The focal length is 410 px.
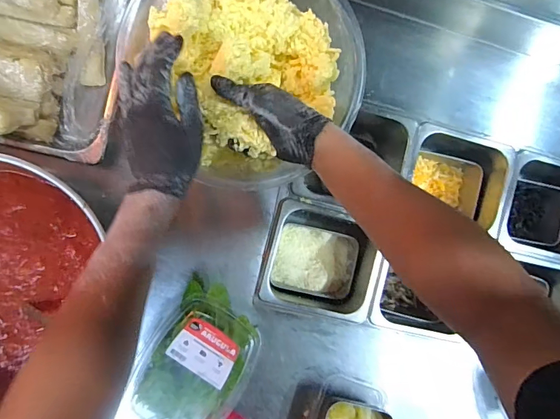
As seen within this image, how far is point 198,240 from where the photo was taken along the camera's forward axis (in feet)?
1.985

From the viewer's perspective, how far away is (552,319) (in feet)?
1.151

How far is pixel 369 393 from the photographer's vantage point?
0.662 meters

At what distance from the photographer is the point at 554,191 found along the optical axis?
75.1 cm

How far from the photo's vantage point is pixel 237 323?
0.562 metres

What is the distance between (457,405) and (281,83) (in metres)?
0.622

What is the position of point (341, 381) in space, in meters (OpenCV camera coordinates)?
(0.092, 0.263, 0.652)

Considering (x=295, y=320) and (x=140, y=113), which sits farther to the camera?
(x=295, y=320)

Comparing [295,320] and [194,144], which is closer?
[194,144]

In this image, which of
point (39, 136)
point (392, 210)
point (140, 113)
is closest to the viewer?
point (140, 113)

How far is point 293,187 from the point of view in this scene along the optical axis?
0.609 meters

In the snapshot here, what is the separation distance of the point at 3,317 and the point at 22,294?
0.039m

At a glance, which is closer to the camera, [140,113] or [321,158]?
[140,113]

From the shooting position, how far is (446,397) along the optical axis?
2.497 ft

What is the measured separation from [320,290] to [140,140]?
393 millimetres

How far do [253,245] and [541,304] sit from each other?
36.4 centimetres

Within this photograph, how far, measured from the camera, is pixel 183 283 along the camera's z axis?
59.8 centimetres

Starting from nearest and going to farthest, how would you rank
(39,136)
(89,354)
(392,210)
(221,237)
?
1. (89,354)
2. (392,210)
3. (39,136)
4. (221,237)

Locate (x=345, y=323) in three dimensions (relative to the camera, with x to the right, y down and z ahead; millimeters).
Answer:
(95, 169, 630)

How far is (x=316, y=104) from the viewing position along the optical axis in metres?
0.547

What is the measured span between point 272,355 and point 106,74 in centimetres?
47.2

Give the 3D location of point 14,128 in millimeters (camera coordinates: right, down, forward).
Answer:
(-316, -96, 465)

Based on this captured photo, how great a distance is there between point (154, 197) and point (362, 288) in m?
0.384
